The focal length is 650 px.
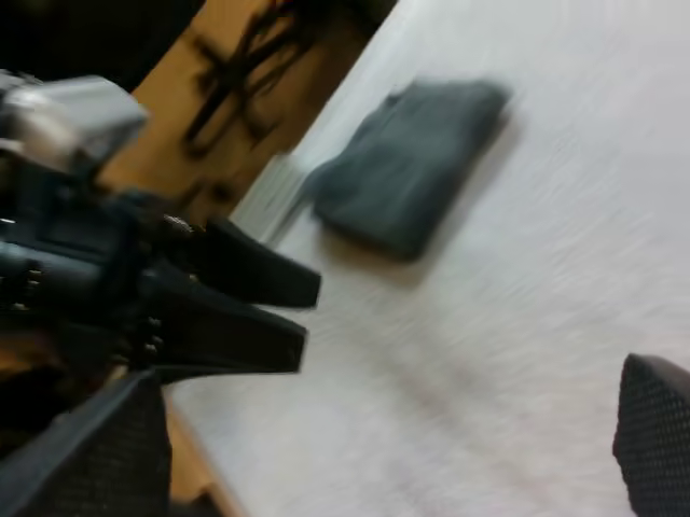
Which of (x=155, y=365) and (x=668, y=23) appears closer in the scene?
(x=155, y=365)

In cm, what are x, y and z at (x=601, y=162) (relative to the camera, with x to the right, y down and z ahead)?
(17.1, -7.3, 45.5)

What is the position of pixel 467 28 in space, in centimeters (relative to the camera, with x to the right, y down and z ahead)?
(10.4, -21.9, 60.2)

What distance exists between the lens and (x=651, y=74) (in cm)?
45.9

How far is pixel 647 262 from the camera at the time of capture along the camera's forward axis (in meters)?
0.40

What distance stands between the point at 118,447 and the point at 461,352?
1.264 feet

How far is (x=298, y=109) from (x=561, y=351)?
1712 millimetres

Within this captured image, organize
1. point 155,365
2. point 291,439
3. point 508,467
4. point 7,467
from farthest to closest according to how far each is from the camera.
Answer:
1. point 291,439
2. point 508,467
3. point 155,365
4. point 7,467

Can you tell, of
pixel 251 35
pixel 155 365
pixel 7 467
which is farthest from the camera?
pixel 251 35

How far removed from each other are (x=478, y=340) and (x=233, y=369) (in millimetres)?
228

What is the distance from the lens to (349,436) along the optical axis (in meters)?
0.48

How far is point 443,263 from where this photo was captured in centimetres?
50.3

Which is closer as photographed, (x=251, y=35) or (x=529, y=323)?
(x=529, y=323)

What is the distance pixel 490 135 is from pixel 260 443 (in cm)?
31.1

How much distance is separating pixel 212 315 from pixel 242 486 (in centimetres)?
30.9

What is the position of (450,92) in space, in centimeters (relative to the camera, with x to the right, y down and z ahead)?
(7.7, -13.9, 51.8)

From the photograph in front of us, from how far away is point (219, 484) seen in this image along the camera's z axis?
1.774ft

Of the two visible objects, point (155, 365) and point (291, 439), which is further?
point (291, 439)

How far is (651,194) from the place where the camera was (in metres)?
0.42

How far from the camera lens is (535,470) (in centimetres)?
38.9

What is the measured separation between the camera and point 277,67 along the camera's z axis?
209.3cm

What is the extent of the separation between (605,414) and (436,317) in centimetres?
14.2

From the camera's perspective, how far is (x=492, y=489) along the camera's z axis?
39.9cm
